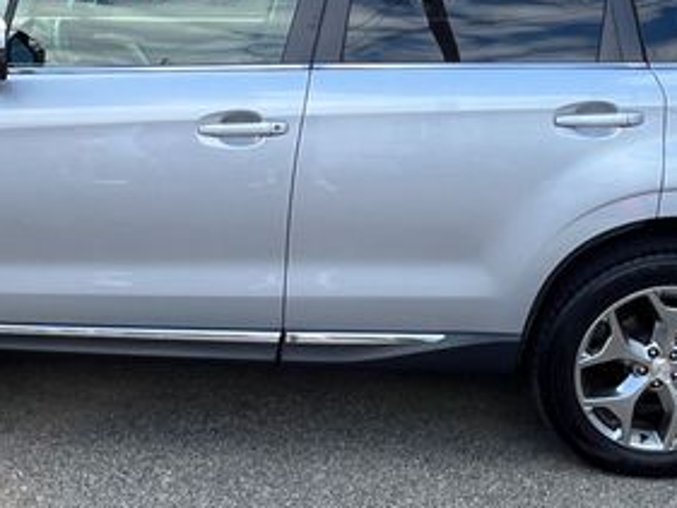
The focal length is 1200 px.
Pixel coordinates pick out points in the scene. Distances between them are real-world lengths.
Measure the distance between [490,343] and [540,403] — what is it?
269 mm

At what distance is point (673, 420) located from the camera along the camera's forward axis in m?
3.85

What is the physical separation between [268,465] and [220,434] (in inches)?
10.1

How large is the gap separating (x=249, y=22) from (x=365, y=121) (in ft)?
1.57

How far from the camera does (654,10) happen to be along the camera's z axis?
12.2ft

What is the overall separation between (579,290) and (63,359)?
194cm

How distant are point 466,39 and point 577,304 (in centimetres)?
87

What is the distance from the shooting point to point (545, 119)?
3600 mm

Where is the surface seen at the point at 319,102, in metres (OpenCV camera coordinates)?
(-0.06, -0.45, 3.55)

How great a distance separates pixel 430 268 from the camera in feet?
12.1

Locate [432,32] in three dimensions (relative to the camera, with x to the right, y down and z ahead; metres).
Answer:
(0.29, -0.68, 3.67)

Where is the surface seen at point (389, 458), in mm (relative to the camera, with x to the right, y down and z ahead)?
(157, 653, 3937)

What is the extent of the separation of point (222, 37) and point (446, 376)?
66.3 inches

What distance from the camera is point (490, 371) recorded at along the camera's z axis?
3.83 m

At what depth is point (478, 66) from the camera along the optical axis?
12.0 ft

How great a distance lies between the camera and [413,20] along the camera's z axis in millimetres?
3671

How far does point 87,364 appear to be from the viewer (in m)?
4.45

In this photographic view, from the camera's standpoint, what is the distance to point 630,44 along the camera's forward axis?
12.2ft
